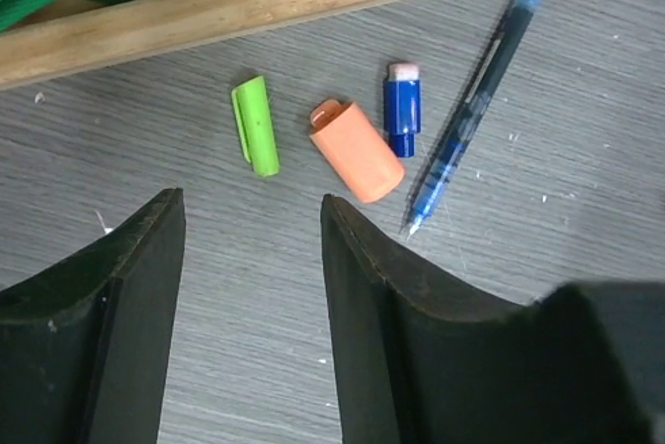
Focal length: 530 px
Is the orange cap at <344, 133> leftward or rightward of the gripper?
Right.
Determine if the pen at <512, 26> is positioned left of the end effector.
no
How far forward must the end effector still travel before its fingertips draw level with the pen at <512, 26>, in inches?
The pen at <512, 26>: 3.9 inches.
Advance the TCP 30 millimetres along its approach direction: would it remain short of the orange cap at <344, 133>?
yes
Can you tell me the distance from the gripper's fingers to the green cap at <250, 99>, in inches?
Close to 3.1 inches.
